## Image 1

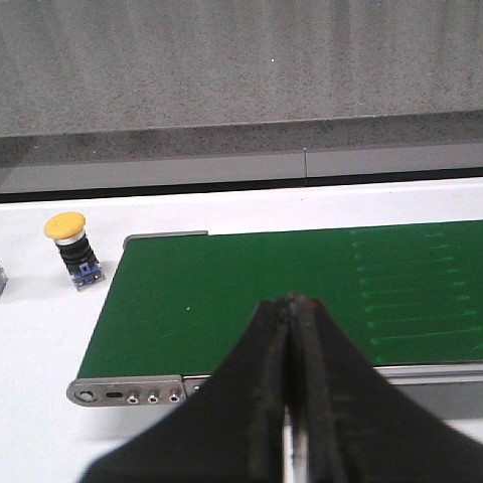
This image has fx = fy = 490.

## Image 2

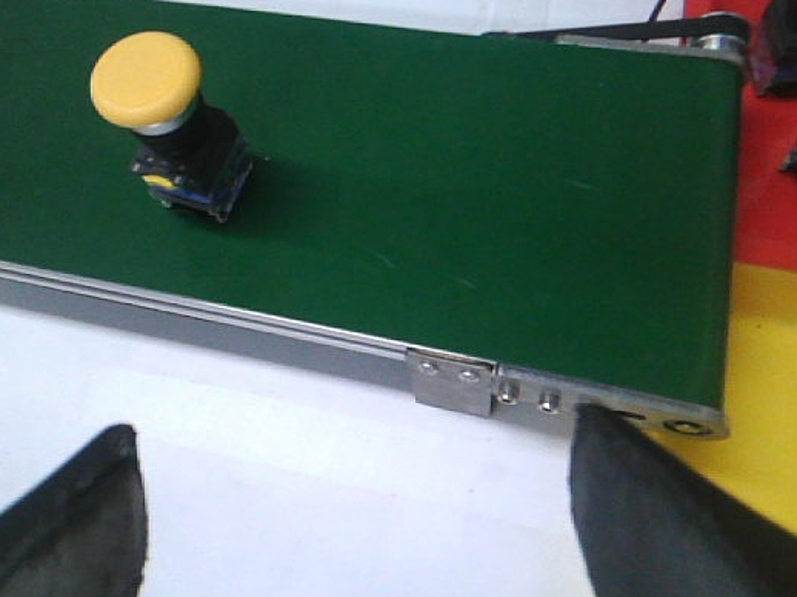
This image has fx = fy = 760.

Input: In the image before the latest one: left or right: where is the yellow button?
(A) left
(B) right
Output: A
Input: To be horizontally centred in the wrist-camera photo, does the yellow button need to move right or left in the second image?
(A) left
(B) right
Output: B
